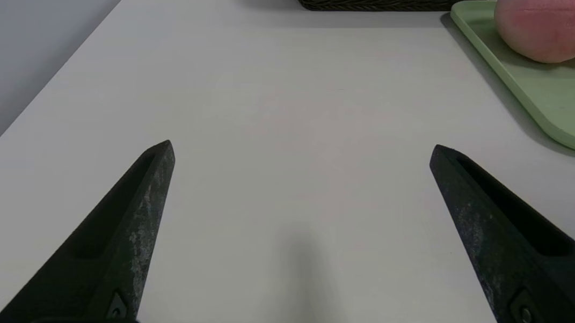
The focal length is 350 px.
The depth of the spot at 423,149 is 25.8 cm.
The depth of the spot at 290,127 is 27.5 cm.
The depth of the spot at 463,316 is 17.2 cm.
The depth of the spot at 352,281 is 18.5 cm.
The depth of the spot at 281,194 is 22.6 cm.
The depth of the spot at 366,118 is 28.4 cm.
